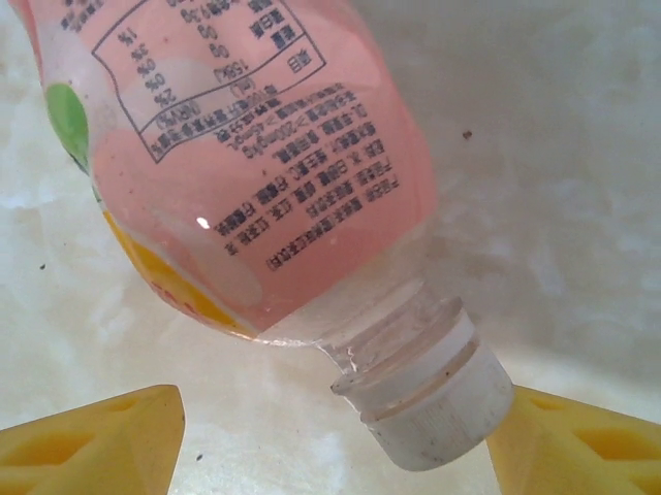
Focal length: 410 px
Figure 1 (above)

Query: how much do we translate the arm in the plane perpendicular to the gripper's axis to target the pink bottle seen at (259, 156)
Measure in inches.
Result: 0 left and 2 up
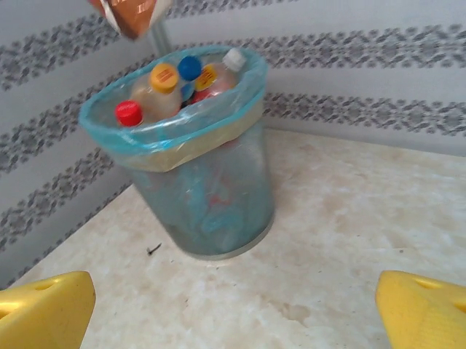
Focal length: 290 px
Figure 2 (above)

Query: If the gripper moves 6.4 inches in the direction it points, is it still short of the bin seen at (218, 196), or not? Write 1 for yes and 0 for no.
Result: 1
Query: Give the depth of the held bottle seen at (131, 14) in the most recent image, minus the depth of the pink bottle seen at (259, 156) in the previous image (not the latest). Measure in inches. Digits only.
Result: 6
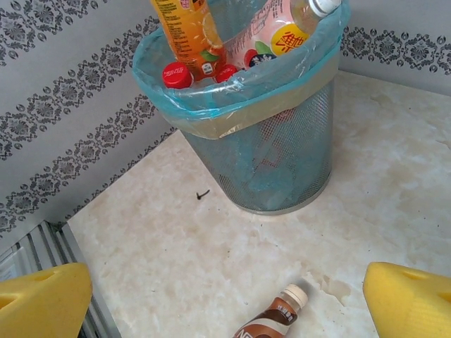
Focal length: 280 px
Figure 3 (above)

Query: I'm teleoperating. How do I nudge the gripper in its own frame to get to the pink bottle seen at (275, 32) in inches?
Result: 2 right, 3 up and 11 forward
